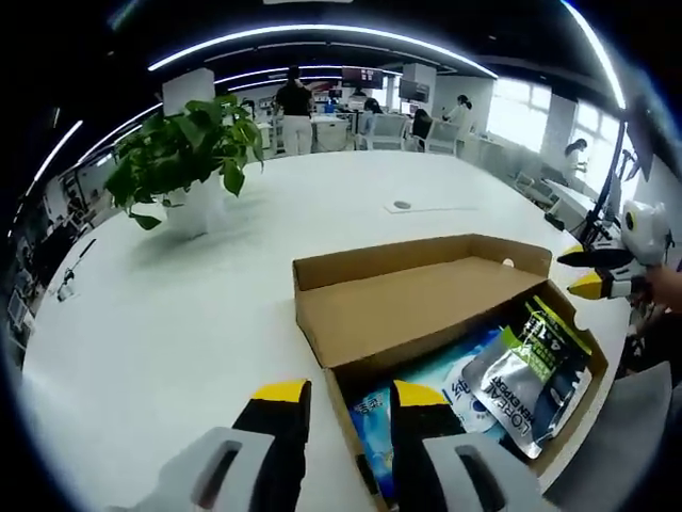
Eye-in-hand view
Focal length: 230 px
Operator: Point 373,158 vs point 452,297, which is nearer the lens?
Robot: Point 452,297
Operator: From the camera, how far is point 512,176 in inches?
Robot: About 122.7 inches
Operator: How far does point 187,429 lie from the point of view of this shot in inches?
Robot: About 6.0 inches
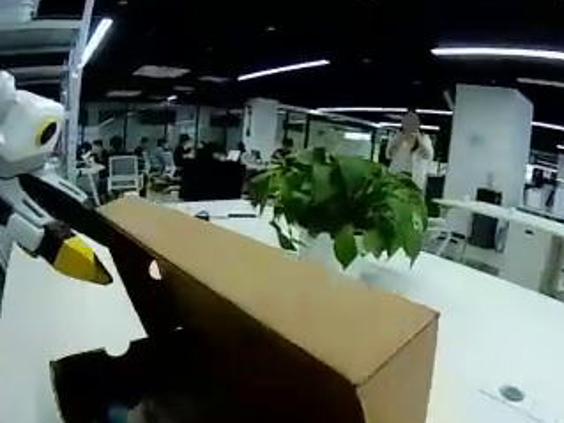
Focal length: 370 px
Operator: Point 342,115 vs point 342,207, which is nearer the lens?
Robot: Point 342,207
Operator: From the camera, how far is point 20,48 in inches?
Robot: About 74.1 inches
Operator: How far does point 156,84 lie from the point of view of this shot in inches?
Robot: About 238.6 inches
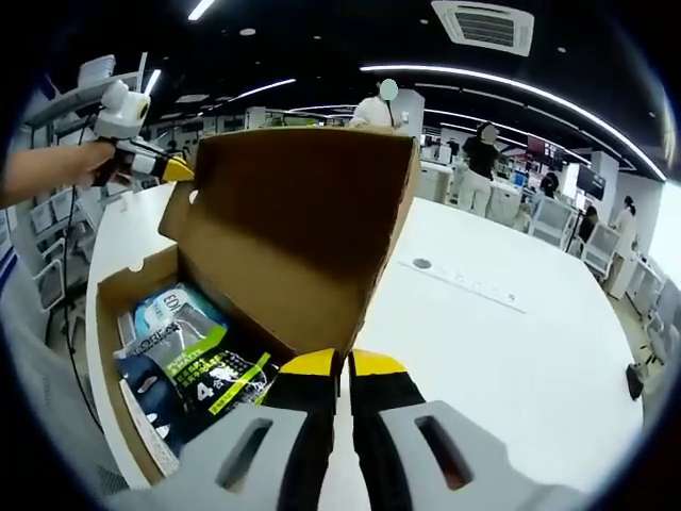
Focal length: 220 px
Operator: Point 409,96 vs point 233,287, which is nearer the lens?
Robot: Point 233,287
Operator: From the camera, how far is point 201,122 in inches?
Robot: About 182.3 inches
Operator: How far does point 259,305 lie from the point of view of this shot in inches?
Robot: About 7.0 inches
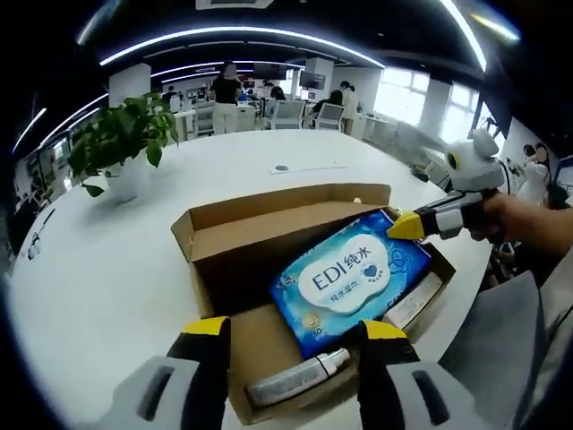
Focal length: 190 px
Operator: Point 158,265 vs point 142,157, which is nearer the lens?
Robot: Point 158,265
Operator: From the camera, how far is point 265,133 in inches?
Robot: About 35.9 inches
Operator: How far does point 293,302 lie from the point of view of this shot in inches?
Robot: About 7.7 inches
